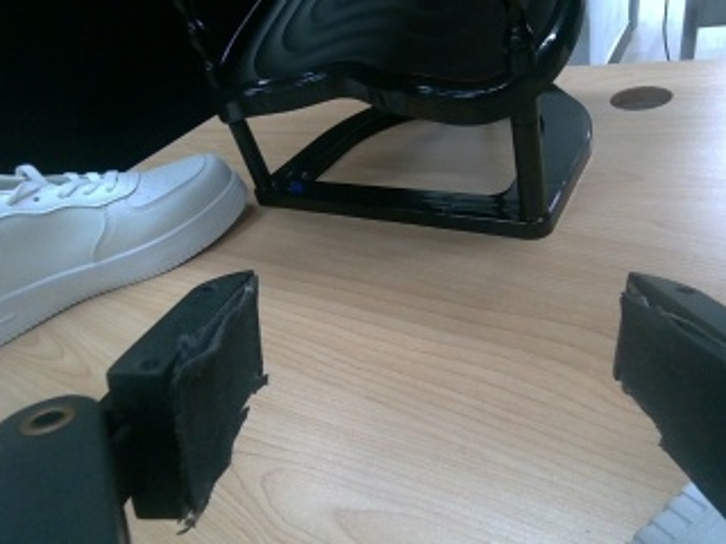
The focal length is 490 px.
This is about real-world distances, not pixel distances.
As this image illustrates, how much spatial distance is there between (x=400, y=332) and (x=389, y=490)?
0.093 metres

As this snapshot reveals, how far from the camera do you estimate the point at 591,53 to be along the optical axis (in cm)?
158.2

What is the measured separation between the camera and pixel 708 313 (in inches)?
2.95

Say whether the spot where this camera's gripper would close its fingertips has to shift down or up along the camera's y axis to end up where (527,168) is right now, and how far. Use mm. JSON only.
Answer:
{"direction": "up", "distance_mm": 68}

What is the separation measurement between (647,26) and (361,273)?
231.7 cm

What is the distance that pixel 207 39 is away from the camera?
38.3 centimetres

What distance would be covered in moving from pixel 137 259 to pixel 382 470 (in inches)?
10.70

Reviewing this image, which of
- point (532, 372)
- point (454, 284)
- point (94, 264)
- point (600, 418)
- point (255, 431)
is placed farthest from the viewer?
point (94, 264)

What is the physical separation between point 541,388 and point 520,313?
0.051 meters

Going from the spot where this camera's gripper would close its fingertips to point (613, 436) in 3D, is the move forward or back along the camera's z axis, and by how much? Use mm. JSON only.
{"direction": "forward", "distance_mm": 90}

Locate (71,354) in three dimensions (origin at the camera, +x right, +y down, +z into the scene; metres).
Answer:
(-0.206, 0.059, 0.362)

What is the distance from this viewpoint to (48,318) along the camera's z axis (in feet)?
1.344

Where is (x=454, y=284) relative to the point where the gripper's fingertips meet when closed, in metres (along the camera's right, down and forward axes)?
(0.041, 0.001, 0.191)

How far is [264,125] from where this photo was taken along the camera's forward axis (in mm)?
619

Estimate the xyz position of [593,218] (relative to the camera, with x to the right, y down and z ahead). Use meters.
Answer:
(0.150, -0.035, 0.311)

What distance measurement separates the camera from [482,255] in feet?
1.037

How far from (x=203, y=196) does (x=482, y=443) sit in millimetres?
295

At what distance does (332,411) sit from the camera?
0.256 metres

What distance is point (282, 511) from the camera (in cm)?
22.3

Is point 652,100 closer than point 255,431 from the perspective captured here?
No

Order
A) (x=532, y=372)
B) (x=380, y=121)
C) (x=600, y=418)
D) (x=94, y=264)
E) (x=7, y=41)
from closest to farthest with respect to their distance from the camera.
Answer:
1. (x=600, y=418)
2. (x=532, y=372)
3. (x=94, y=264)
4. (x=380, y=121)
5. (x=7, y=41)

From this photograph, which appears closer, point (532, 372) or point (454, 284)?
point (532, 372)

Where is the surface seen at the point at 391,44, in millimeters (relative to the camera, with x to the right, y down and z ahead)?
(19, -147, 316)

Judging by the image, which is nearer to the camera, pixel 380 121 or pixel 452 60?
pixel 452 60

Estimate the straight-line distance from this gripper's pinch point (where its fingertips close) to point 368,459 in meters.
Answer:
0.143

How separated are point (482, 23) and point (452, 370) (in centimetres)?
20.1

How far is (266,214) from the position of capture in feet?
1.450
